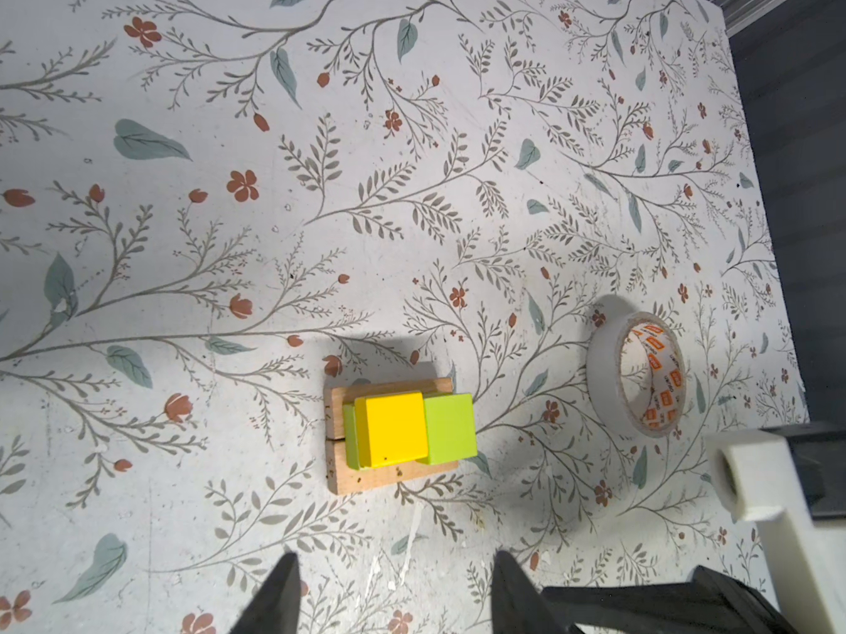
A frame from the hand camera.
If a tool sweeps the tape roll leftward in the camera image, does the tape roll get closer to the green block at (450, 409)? Yes.
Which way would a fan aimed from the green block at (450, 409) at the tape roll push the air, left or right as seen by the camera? Right.
